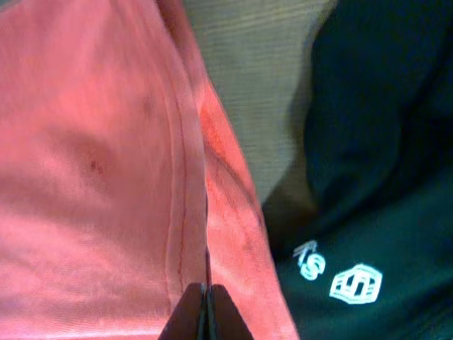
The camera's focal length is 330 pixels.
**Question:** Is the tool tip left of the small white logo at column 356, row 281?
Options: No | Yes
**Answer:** Yes

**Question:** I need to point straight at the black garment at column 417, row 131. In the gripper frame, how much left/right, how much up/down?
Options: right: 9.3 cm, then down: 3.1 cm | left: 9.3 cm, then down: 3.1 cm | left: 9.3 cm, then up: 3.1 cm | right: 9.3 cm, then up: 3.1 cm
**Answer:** right: 9.3 cm, then up: 3.1 cm

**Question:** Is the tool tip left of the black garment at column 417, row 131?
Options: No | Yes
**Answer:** Yes

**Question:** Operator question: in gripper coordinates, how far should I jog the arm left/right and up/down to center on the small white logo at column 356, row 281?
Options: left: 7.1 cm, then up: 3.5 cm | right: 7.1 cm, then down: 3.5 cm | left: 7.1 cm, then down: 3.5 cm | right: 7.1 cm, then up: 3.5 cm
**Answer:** right: 7.1 cm, then down: 3.5 cm

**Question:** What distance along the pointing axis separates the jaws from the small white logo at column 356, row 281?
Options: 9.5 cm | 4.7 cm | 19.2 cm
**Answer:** 4.7 cm

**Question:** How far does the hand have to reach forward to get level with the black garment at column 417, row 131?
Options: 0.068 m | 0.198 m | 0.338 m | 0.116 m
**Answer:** 0.068 m

